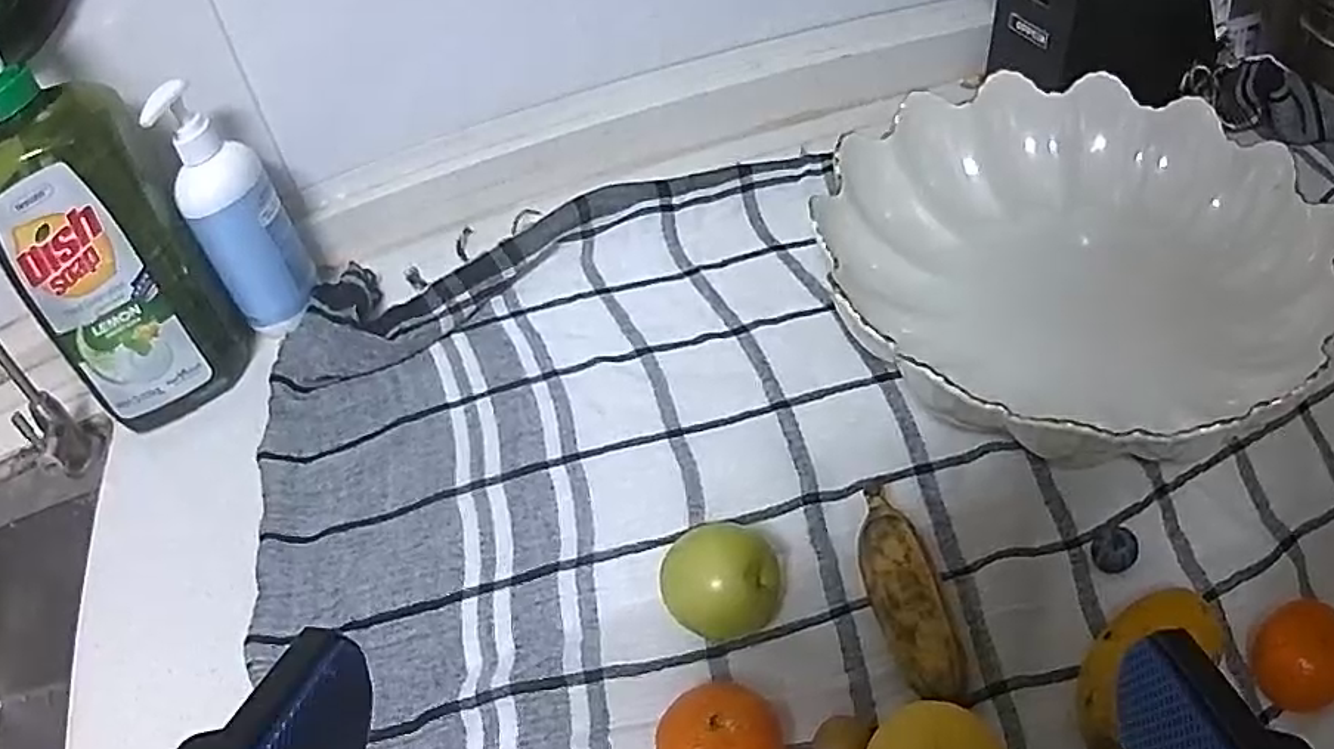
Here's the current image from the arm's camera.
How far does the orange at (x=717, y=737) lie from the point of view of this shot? Somewhere near 30.7 cm.
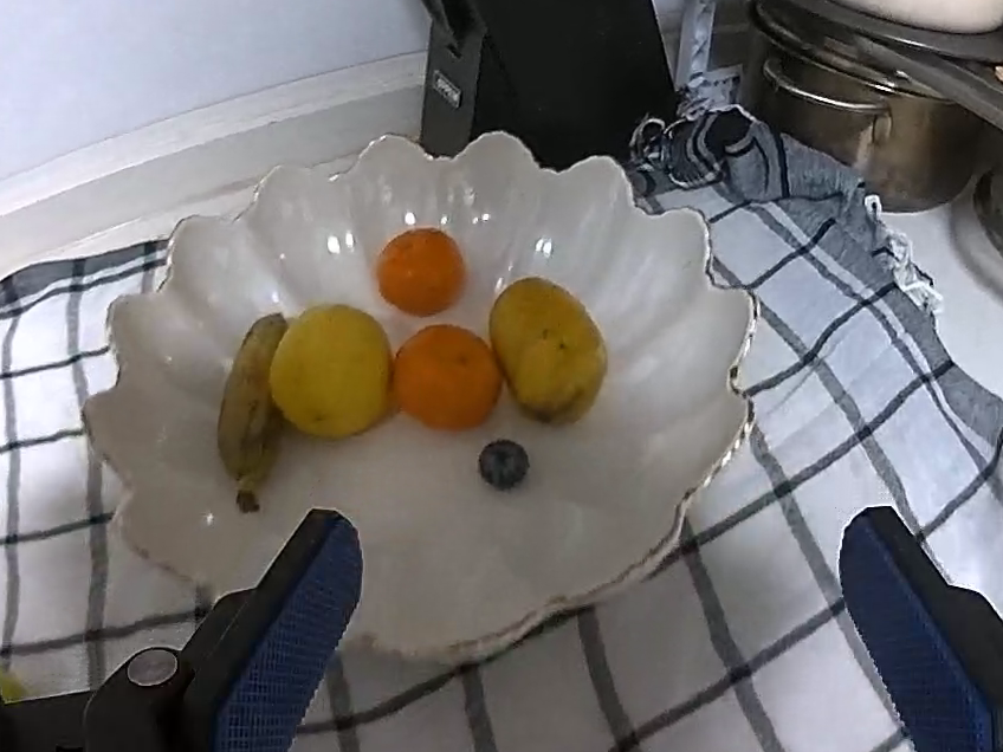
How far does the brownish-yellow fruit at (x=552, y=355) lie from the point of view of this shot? Somewhere near 31.8 cm.
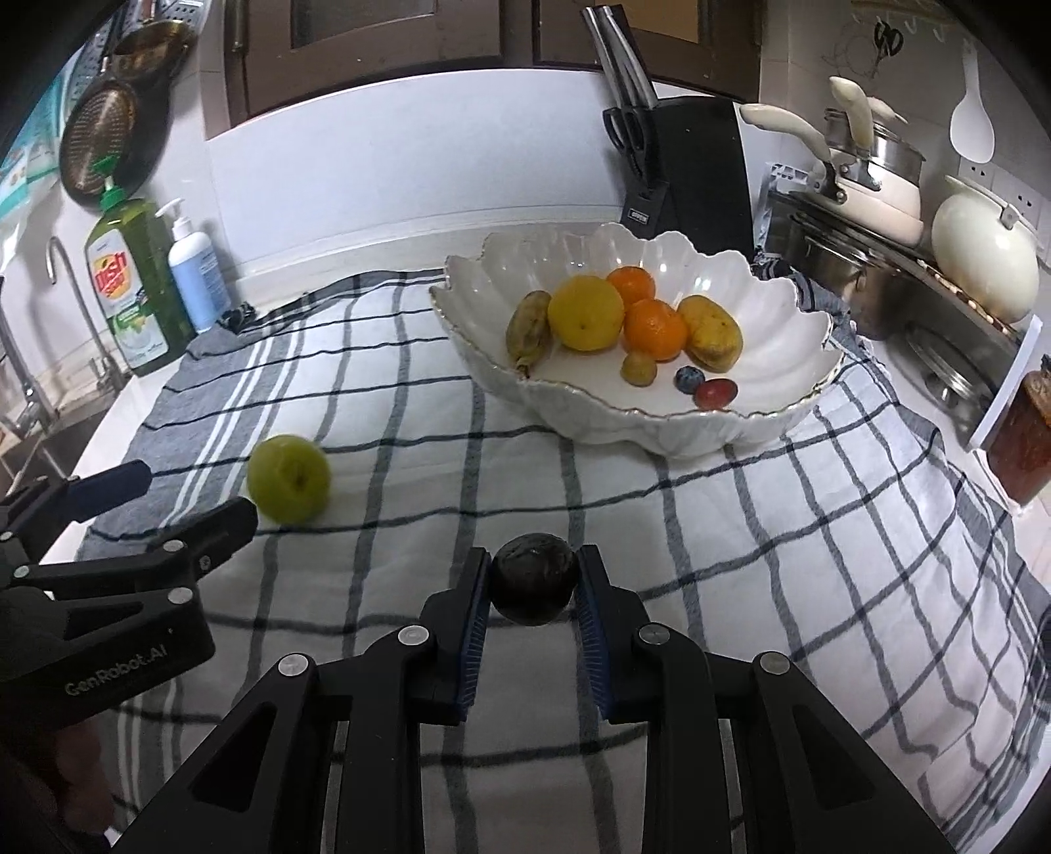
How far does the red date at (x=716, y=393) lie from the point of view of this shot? Somewhere near 24.0 cm.
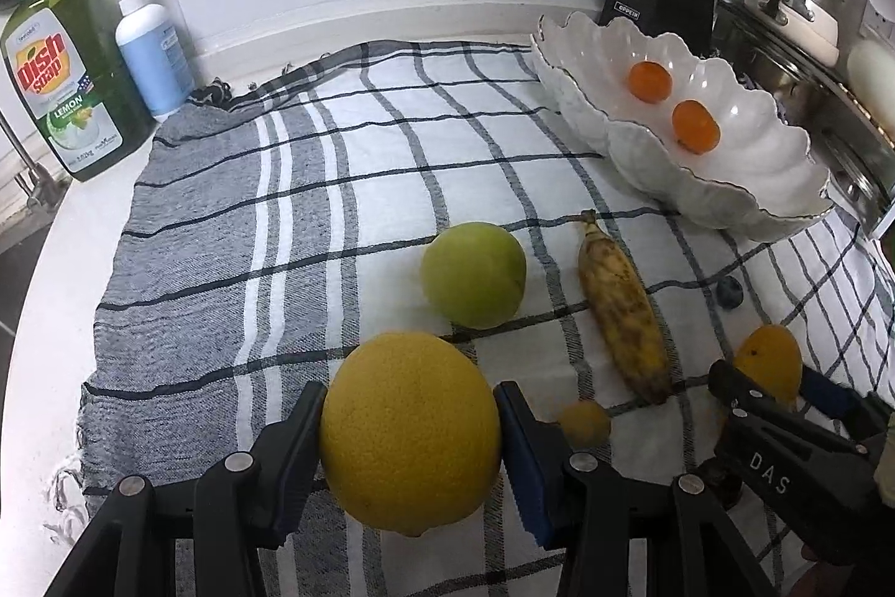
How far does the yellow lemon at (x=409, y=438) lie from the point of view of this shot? Somewhere near 8.5 cm.
